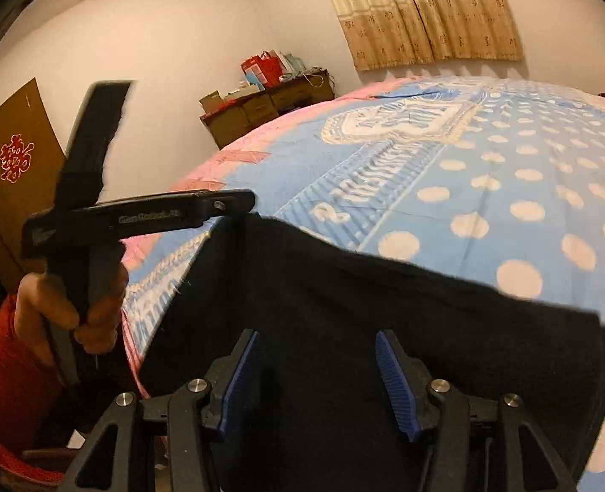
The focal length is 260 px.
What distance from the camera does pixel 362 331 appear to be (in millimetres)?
126

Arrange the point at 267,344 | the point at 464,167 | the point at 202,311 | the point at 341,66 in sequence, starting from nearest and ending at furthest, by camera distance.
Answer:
the point at 267,344, the point at 202,311, the point at 464,167, the point at 341,66

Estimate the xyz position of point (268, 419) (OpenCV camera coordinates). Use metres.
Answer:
(-0.018, 0.084, 0.106)

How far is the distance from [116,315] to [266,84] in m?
2.568

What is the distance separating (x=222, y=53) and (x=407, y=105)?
238.0 centimetres

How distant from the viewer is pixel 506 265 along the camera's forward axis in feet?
0.405

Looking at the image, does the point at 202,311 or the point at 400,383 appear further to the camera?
the point at 202,311

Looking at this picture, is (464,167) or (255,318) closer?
(255,318)

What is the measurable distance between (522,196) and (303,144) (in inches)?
15.94

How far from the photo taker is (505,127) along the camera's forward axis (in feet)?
0.926

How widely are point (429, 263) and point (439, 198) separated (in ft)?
0.268

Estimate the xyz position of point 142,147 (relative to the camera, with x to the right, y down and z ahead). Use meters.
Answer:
(-1.313, -0.831, 1.731)

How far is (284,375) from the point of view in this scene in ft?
0.405

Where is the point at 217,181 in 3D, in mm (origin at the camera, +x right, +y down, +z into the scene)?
(-171, -132, 496)

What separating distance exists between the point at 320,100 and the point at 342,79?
360mm

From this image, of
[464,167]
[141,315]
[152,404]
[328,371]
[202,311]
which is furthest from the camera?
[141,315]

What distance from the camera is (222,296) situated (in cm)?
18.0

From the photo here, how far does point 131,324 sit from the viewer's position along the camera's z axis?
0.290 metres

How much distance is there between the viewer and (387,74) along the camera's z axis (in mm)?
1899

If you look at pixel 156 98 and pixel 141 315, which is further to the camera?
pixel 156 98

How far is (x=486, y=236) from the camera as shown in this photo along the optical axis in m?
0.148

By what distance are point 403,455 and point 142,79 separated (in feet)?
8.360

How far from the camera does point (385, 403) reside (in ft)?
0.312
